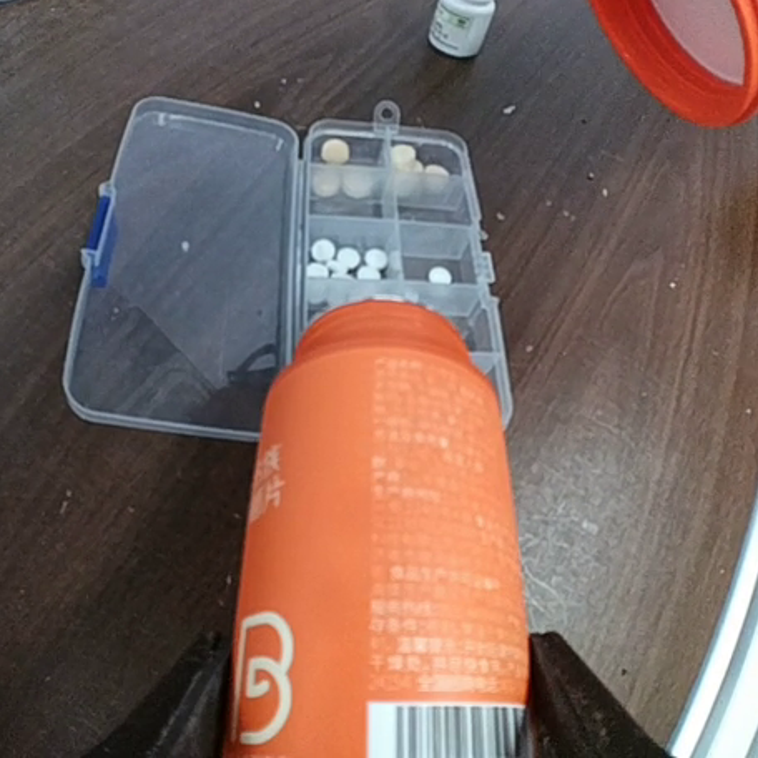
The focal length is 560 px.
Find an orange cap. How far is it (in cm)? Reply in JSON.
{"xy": [703, 30], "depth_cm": 8.8}
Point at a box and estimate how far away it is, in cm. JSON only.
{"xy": [198, 301], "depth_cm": 18.4}
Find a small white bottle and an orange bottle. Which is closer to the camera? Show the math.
Small white bottle: at (464, 14), depth ≈ 24.2 cm
Orange bottle: at (383, 637), depth ≈ 7.0 cm
Depths: 7.0 < 24.2
Answer: orange bottle
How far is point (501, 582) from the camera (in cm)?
8.2
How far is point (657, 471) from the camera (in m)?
0.19
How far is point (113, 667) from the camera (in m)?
0.14
